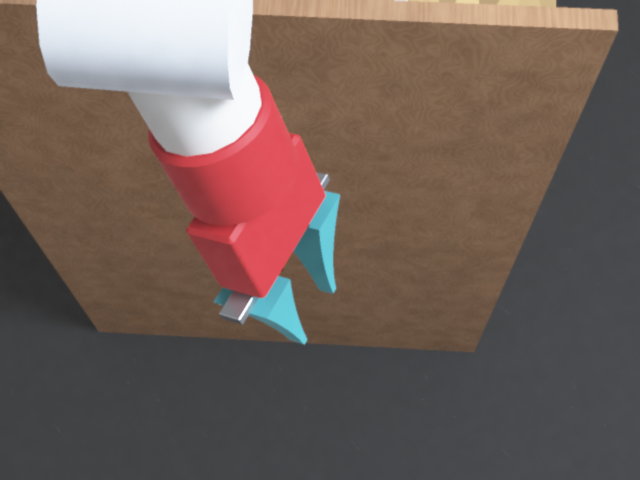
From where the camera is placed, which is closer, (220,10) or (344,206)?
(220,10)

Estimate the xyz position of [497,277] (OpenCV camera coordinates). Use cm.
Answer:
(23.4, 5.0, 133.7)

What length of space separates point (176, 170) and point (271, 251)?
0.285 feet

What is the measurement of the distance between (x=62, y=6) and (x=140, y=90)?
0.179 feet

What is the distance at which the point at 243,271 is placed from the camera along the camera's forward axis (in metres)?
0.565

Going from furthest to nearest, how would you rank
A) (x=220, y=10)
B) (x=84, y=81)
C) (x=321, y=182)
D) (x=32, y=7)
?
(x=32, y=7) → (x=321, y=182) → (x=84, y=81) → (x=220, y=10)

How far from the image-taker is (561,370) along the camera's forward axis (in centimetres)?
163.7

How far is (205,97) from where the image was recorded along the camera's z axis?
1.561 feet

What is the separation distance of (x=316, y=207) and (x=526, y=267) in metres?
1.152

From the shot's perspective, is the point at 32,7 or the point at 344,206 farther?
the point at 344,206

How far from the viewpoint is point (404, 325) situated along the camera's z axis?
1.545m

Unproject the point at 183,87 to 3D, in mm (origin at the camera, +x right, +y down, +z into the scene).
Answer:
(-63, -70, 464)

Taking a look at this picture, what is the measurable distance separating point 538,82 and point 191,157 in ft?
1.555

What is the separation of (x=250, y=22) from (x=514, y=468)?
3.984 feet

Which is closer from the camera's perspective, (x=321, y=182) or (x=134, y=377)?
(x=321, y=182)

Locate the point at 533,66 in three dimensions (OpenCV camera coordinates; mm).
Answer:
(184, -150, 873)

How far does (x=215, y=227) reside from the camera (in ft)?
1.812

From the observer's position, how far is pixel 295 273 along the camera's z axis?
1369 millimetres

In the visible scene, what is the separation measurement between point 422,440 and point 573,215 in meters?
0.475

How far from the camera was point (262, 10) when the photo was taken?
2.720 feet

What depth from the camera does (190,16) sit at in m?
0.437

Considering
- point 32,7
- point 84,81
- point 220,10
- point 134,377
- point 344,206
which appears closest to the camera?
point 220,10

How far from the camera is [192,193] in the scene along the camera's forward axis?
1.743ft
